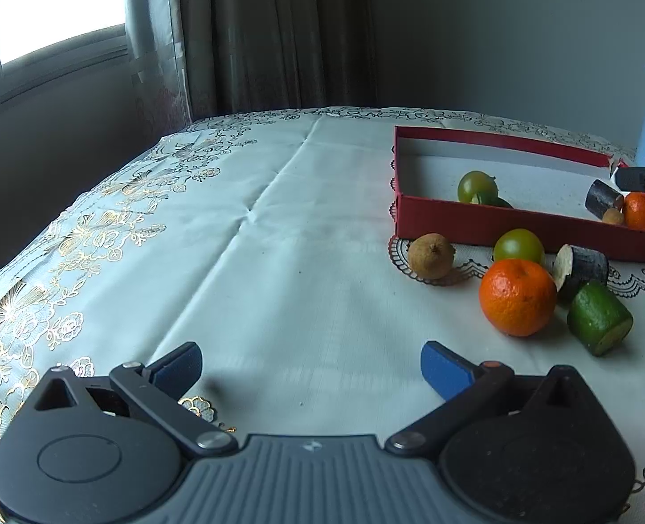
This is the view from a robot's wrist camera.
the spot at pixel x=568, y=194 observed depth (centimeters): 28
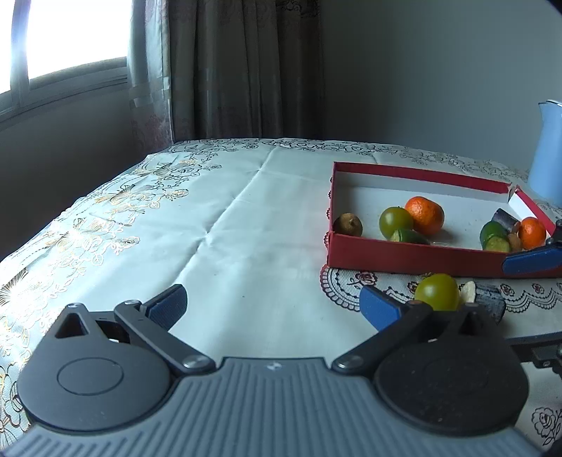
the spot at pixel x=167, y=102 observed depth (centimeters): 62
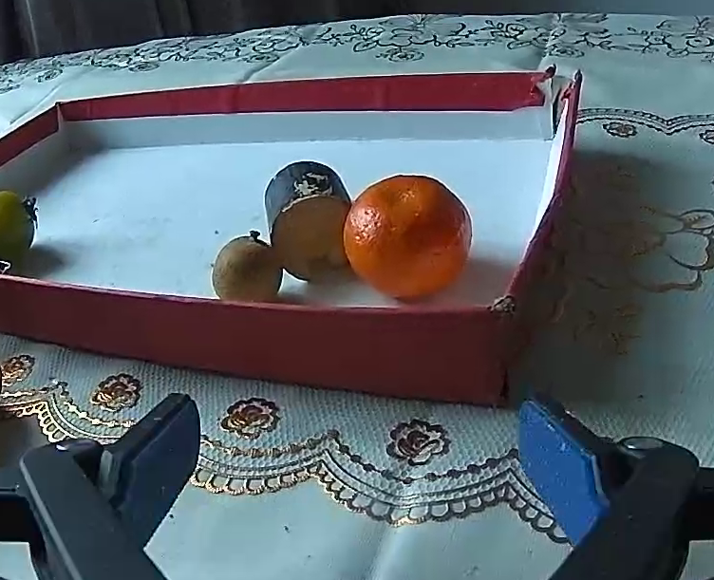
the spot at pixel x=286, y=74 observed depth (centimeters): 50
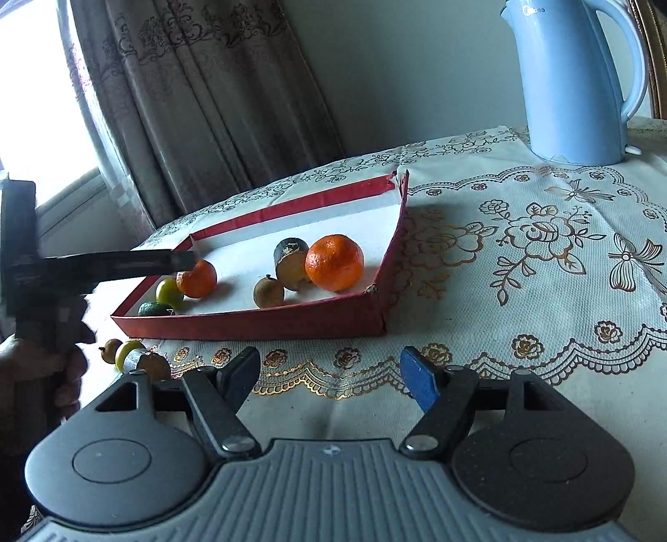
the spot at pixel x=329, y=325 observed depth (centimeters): 19
